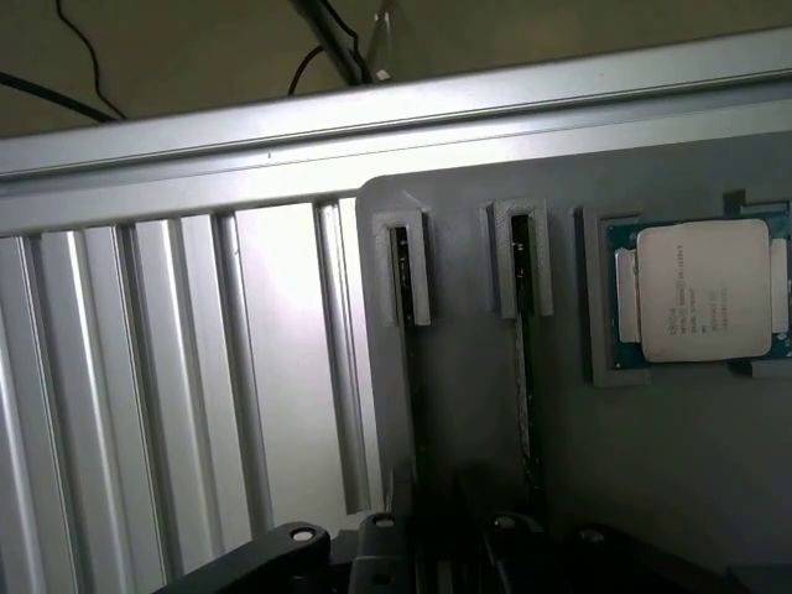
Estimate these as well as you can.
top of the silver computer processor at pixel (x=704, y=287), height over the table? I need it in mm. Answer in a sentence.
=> The top of the silver computer processor at pixel (x=704, y=287) is 24 mm above the table.
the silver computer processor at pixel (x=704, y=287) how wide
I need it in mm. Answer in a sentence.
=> The silver computer processor at pixel (x=704, y=287) measures 37 mm across.
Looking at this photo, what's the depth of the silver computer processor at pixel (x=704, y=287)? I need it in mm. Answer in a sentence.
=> The silver computer processor at pixel (x=704, y=287) lies at roughly 145 mm from the camera.
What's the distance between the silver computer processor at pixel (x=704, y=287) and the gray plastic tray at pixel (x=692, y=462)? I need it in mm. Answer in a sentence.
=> Between the silver computer processor at pixel (x=704, y=287) and the gray plastic tray at pixel (x=692, y=462), the distance is 61 mm.
